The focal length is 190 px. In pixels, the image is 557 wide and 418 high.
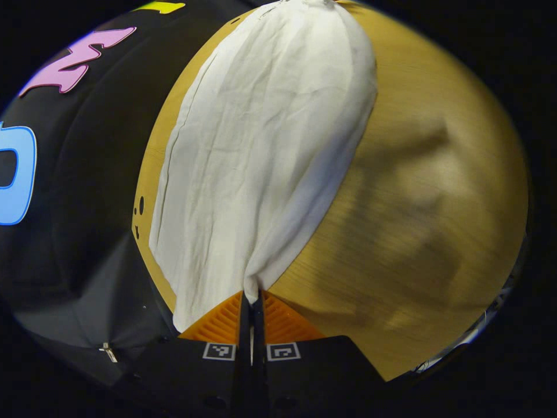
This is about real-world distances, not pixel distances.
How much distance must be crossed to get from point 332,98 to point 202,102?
0.719ft

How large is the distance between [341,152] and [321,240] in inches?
2.54

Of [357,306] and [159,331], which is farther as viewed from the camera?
[159,331]

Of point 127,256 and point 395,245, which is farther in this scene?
point 127,256

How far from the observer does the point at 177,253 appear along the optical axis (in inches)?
9.28

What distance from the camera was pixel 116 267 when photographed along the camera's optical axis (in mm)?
441

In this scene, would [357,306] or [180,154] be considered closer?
[357,306]

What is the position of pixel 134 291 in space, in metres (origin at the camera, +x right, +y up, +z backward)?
(-0.493, -0.334, -0.447)

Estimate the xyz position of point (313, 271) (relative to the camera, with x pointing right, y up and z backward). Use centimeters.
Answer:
(2.5, -4.8, -11.9)

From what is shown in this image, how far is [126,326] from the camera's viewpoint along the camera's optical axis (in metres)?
0.333

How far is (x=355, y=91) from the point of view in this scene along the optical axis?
3.66 inches

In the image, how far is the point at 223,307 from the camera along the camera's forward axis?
11.1 centimetres

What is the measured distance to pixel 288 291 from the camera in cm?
12.9

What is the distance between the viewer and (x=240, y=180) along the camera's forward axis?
0.164 meters

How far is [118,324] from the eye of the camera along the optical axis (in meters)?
0.315

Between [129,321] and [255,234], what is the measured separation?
2.142 ft

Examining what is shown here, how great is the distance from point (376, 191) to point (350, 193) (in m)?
0.016
